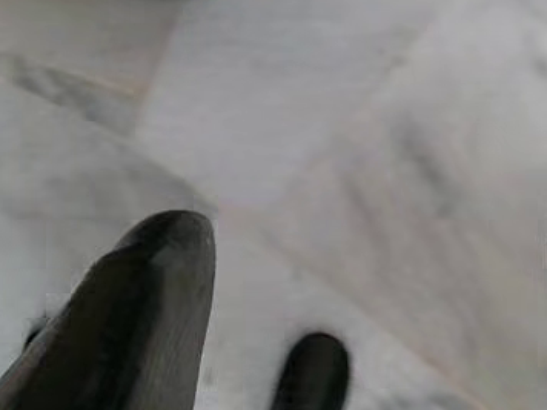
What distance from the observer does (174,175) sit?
0.684 meters

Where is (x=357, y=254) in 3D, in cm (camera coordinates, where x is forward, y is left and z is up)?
(65.7, -8.8, -5.2)

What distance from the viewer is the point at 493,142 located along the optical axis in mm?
659

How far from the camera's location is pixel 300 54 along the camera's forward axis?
686mm

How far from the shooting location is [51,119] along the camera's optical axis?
711 millimetres

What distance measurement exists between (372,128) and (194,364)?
601 mm

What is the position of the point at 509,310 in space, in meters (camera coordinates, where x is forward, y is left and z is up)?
(0.639, -0.245, -0.110)

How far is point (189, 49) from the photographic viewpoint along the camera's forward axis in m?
0.700

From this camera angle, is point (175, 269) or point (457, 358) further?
point (457, 358)

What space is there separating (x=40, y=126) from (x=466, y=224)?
48.5 centimetres

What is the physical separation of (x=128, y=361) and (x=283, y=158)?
616mm

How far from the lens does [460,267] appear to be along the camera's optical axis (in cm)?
64.8

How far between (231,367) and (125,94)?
323mm

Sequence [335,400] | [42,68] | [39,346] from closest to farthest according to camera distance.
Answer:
[39,346], [335,400], [42,68]

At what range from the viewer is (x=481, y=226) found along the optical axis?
0.651m

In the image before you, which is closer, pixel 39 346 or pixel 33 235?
pixel 39 346

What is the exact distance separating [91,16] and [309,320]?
0.428 metres

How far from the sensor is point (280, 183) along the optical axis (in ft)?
2.203

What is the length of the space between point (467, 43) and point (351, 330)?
1.106ft

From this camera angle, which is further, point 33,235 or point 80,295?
point 33,235

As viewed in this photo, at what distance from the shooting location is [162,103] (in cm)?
69.6

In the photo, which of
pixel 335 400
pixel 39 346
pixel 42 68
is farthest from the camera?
pixel 42 68

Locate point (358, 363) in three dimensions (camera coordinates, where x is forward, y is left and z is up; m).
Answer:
(0.644, -0.088, -0.163)
